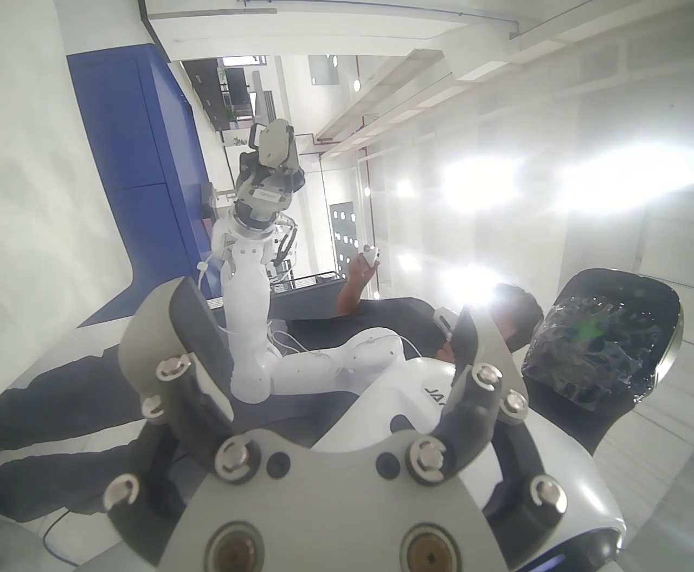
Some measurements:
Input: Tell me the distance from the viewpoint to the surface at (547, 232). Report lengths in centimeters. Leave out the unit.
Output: 438.3
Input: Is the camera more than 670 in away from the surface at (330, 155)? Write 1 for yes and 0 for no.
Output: 0
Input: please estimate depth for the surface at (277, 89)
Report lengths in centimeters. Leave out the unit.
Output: 644.4
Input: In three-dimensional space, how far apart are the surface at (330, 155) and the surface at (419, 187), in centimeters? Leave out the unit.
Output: 315.6
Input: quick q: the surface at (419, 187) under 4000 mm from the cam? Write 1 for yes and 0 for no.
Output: 0
